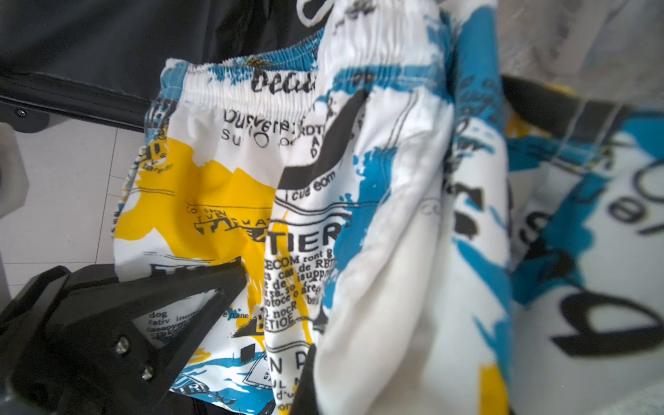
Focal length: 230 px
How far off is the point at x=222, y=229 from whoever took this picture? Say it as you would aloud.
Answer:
One hundred thirty-nine millimetres
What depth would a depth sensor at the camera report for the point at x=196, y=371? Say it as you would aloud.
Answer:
One hundred sixty-two millimetres
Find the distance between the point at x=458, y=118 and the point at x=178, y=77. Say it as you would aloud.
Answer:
One hundred fifty-seven millimetres
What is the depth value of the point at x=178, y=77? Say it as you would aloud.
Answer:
One hundred forty-one millimetres
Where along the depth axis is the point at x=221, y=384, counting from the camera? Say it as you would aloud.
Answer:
One hundred sixty-six millimetres
